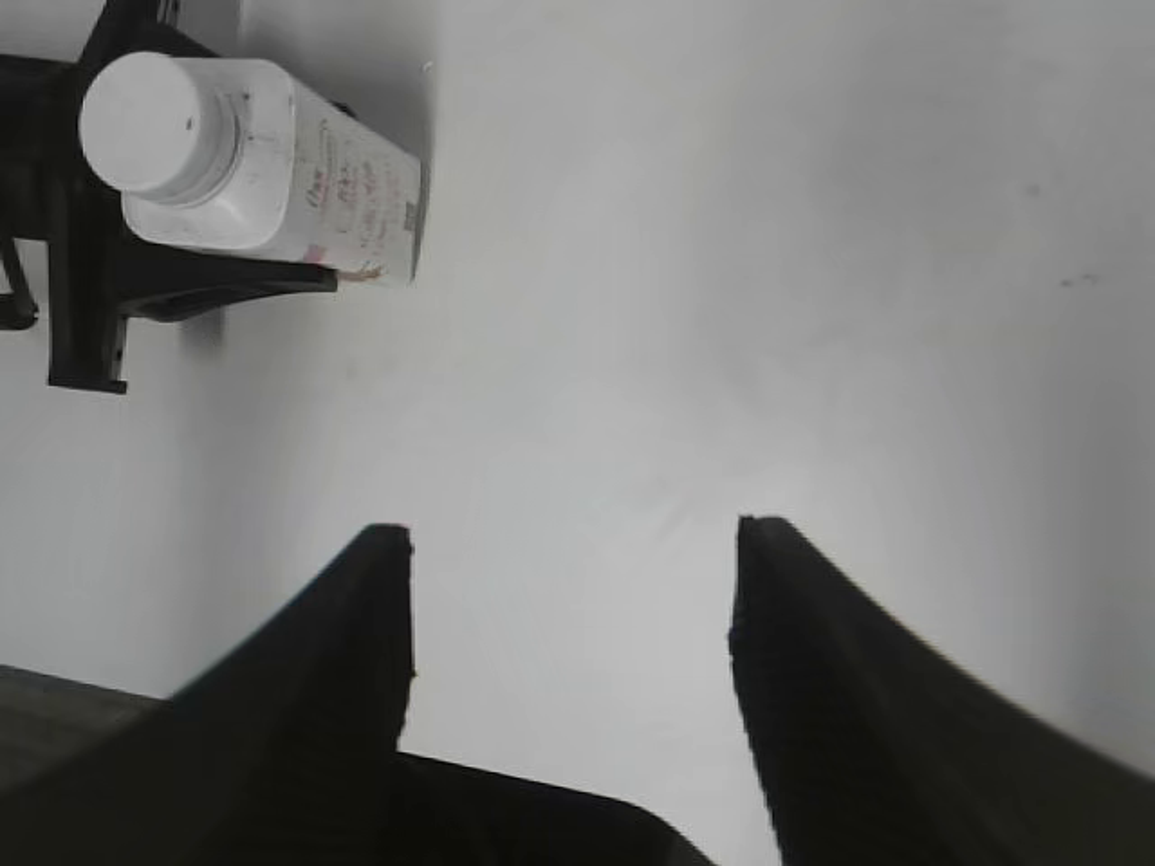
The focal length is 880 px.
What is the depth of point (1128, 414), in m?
0.291
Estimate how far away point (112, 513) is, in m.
0.396
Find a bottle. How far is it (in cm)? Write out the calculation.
Location: (226, 157)
Edges: (235, 255), (270, 63)
Span in the image = sqrt((270 - 235)^2 + (255 - 63)^2) = 195 px
Actual span ≈ 5.7 cm
Distance = focal length * actual span / span in the image = 880 * 5.7 / 195 = 25.7 cm
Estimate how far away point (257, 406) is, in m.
0.375
